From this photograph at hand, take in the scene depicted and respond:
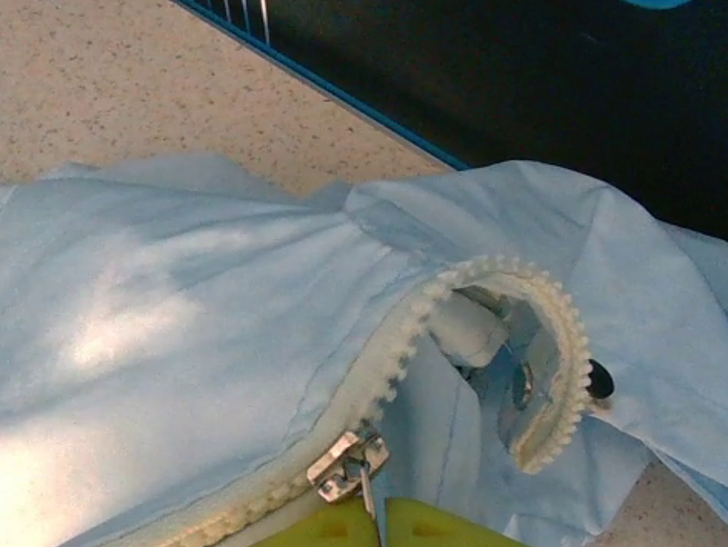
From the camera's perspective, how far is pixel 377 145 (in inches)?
15.50

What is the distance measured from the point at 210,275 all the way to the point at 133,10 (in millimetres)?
300

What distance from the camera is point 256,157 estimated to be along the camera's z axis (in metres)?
0.389

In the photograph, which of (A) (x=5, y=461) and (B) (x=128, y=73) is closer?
(A) (x=5, y=461)

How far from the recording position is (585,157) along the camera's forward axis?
0.335 meters

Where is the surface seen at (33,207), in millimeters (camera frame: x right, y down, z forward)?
(-154, -31, 285)

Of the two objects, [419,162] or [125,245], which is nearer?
[125,245]

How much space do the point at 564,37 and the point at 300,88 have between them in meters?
0.187

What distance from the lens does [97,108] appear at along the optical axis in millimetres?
403

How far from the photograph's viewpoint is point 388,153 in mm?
390

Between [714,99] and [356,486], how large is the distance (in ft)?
0.848

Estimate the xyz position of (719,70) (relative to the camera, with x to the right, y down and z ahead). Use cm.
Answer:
(15.0, -8.6, 25.4)

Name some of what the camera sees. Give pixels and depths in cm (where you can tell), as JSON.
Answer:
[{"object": "silver slider", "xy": [342, 469], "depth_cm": 9.1}, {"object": "collar", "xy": [561, 376]}, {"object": "white teeth", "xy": [191, 538], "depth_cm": 8.9}]

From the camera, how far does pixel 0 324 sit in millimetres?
263

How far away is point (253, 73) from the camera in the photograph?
1.372 feet

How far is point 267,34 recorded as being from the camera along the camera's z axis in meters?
0.433

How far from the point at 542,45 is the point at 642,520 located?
0.243 m
